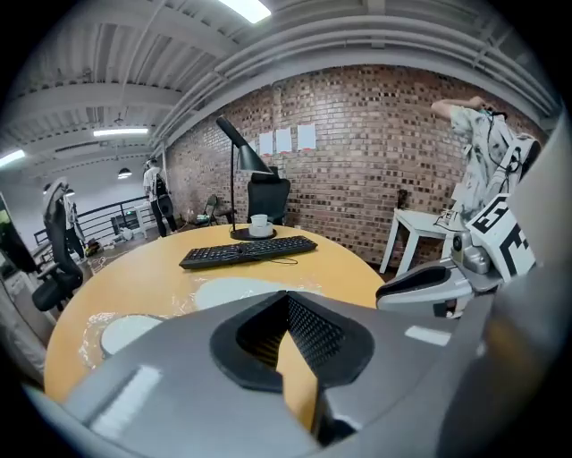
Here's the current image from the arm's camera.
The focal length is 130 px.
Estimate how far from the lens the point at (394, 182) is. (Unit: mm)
1114 millimetres
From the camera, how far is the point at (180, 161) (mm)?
2750 millimetres
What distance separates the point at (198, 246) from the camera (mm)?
505 millimetres
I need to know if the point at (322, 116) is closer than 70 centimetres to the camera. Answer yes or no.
No
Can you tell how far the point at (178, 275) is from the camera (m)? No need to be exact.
0.32 metres
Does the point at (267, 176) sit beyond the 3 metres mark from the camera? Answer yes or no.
No
